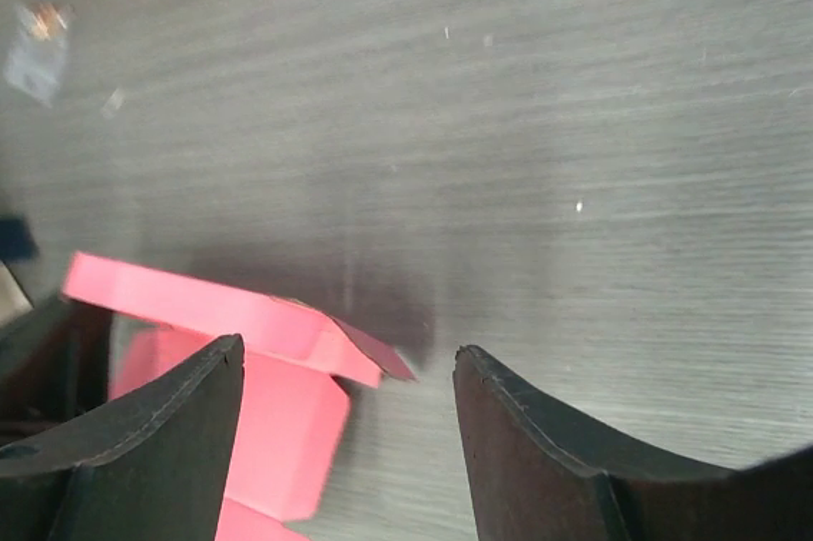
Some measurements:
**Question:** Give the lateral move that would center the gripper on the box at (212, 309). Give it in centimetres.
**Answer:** 6.1 cm left

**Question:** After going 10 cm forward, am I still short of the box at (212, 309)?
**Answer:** nope

